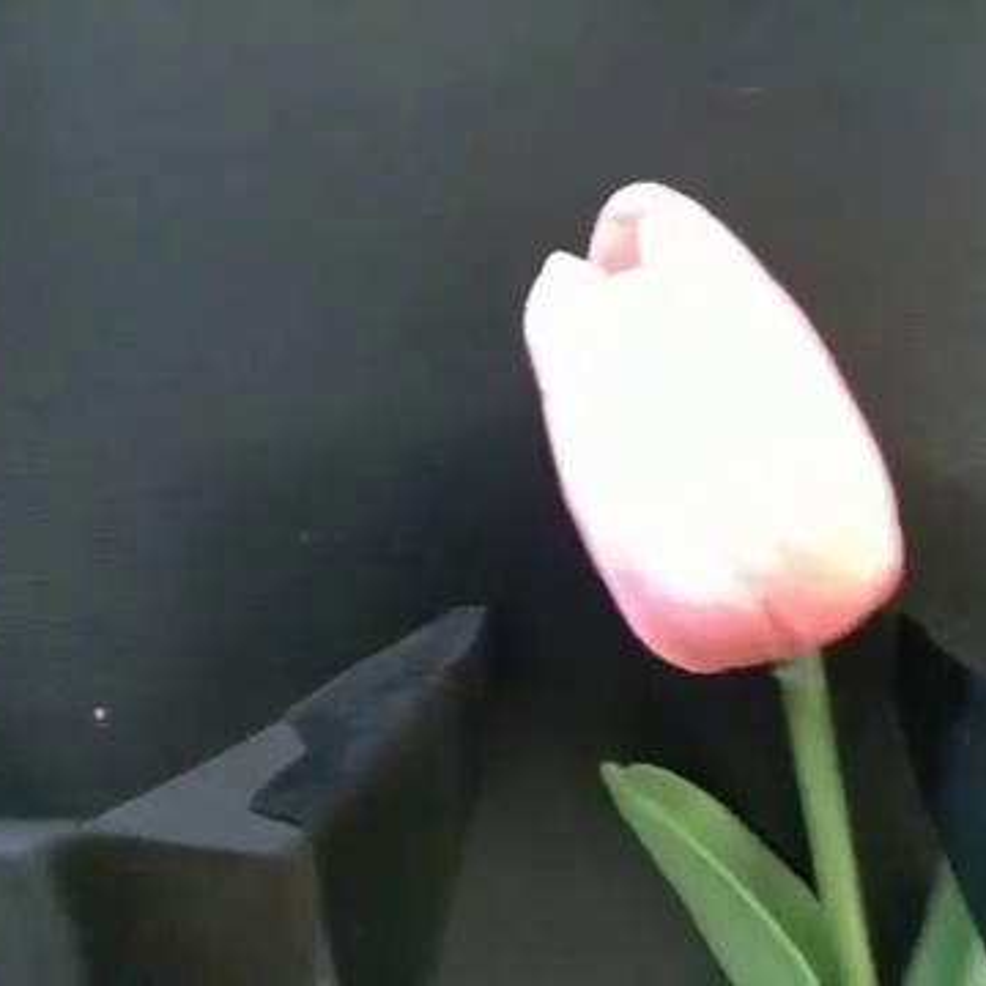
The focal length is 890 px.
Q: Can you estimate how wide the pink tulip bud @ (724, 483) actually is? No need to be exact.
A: 3 cm
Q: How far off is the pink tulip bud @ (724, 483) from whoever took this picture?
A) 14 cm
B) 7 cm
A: B
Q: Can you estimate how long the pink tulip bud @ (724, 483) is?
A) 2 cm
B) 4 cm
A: B
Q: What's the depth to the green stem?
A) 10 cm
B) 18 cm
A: A
